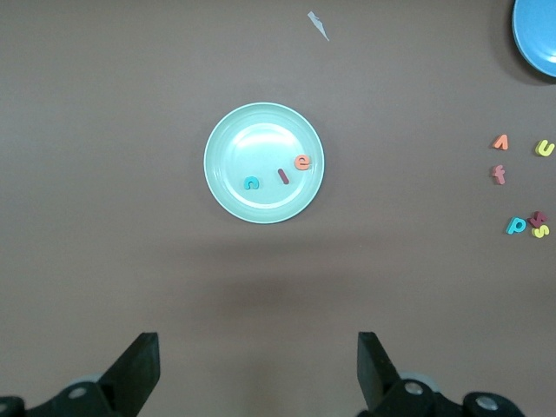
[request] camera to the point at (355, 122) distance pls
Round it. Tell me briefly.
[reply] 57cm from the camera.
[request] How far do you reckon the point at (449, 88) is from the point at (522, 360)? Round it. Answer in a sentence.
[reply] It's about 52cm.
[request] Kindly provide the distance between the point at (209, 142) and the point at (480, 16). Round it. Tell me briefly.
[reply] Somewhere around 49cm.
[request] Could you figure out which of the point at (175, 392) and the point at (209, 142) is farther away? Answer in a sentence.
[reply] The point at (175, 392) is the farther one.
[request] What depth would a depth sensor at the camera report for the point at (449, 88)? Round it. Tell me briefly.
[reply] Maybe 56cm.
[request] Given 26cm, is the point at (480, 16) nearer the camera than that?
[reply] No.
